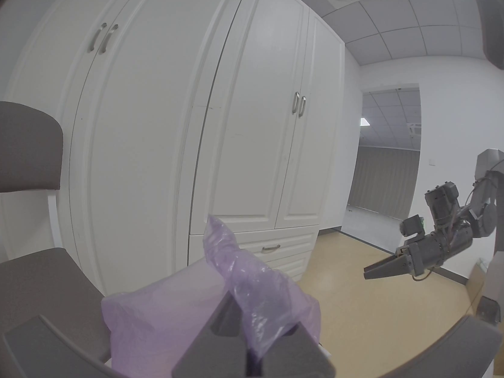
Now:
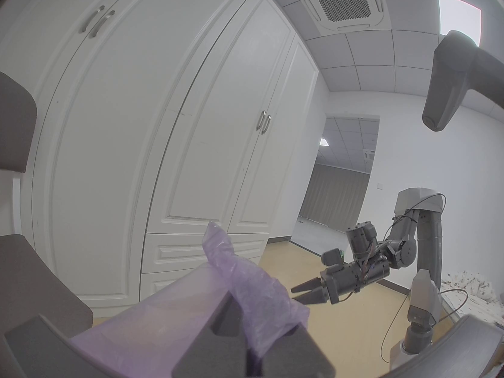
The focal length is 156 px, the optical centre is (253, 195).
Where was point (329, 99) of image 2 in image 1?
[361, 74]
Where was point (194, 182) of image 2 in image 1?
[234, 177]
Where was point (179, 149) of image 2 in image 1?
[214, 145]
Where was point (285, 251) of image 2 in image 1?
[336, 243]
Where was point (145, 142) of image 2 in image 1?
[177, 143]
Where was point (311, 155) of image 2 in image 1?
[354, 136]
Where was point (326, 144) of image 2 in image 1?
[367, 124]
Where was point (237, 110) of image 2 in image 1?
[267, 95]
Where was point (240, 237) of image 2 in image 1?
[289, 231]
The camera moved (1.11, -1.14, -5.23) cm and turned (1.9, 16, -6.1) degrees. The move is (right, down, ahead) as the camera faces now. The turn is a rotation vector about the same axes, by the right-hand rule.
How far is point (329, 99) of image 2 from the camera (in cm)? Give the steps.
Match in image 1: (361, 74)
Lens distortion: too large to triangulate
Depth by eye: about 248.2 cm
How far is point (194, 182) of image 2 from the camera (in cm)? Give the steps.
Match in image 1: (234, 177)
Lens distortion: small
With the camera's turn undone = (234, 177) rotated by (-1.9, -16, 6.1) degrees = (189, 177)
Parallax in x = 189 - 194 = -5 px, too small to triangulate
Depth by eye: about 58.7 cm
